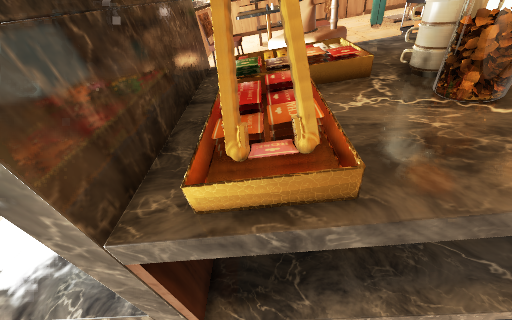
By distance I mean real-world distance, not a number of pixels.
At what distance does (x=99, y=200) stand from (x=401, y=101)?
0.510m

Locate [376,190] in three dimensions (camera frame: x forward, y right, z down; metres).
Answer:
(0.249, 0.142, 0.036)

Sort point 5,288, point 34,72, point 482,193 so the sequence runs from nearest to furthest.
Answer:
point 34,72 → point 482,193 → point 5,288

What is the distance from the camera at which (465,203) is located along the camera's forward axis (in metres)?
0.219

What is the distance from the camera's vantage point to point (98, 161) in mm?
259

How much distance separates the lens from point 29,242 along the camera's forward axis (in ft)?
1.986

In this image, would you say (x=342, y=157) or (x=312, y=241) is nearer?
(x=312, y=241)

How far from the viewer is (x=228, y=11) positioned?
215mm

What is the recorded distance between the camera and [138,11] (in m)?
0.384

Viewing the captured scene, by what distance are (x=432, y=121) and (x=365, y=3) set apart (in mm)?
7032

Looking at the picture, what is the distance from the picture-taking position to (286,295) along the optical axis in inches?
18.24

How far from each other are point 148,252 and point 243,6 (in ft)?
23.665

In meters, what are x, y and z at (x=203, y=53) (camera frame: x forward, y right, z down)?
(0.759, -0.189, -0.383)

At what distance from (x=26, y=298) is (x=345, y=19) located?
7.081m

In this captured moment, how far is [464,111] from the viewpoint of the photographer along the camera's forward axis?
342mm

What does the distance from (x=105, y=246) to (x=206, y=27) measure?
10.533 ft

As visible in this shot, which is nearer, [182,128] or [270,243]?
[270,243]

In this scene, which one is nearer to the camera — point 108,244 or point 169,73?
point 108,244

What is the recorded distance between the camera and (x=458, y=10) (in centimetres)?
37.2

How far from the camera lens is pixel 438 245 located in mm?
493

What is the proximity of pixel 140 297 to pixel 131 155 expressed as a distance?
0.772ft

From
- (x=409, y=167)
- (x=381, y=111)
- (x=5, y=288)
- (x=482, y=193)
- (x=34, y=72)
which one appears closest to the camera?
(x=34, y=72)

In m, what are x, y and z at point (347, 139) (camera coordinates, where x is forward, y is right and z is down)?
(0.252, 0.109, -0.024)
